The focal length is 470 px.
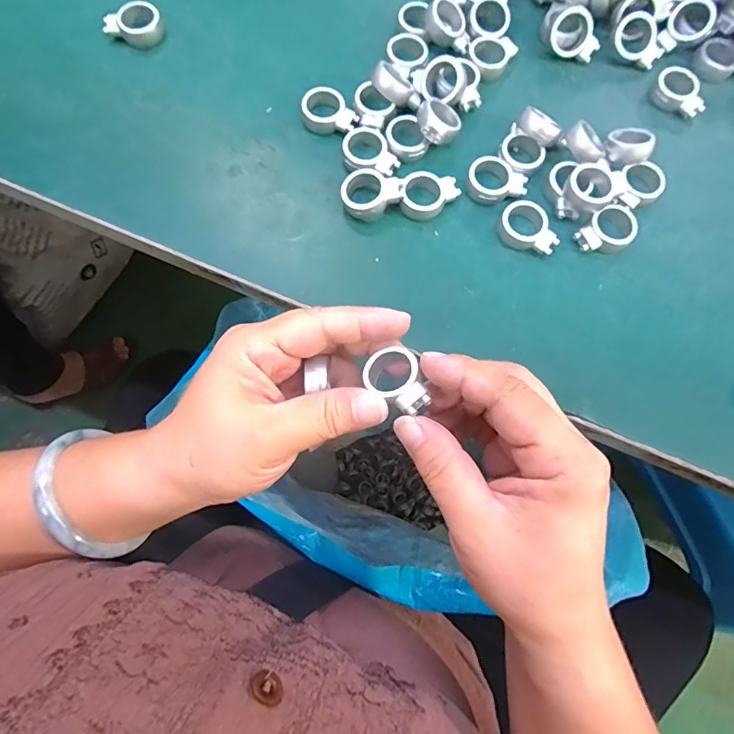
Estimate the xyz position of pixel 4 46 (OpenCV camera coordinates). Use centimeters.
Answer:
(-22.4, -19.8, 29.1)

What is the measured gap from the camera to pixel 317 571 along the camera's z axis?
0.305 m

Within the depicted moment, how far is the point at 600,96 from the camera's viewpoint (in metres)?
0.298

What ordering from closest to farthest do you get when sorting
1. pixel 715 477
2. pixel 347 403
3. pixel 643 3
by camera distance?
pixel 347 403
pixel 715 477
pixel 643 3

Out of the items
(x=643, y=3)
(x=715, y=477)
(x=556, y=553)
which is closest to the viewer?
(x=556, y=553)

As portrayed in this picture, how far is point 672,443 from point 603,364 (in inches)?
1.99

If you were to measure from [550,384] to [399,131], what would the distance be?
0.568 feet

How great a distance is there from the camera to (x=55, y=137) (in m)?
0.273

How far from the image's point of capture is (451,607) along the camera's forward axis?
297 mm

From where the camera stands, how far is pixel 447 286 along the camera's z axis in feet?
0.842

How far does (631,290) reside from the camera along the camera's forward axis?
25.9 centimetres

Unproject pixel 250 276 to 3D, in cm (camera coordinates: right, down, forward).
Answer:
(-6.3, -4.9, 25.5)

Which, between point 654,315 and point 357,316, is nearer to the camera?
point 357,316

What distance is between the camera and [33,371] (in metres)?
0.943

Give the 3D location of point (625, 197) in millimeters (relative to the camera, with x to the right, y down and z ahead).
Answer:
(147, -96, 268)

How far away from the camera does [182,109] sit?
278 mm

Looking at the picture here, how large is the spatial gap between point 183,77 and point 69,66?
2.75 inches

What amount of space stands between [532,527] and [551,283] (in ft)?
0.464

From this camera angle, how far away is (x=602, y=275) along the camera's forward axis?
262 mm

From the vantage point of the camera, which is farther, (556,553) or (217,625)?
(217,625)

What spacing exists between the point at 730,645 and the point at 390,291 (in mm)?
1075

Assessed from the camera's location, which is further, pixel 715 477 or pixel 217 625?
pixel 715 477

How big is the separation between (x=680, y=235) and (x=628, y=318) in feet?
0.215
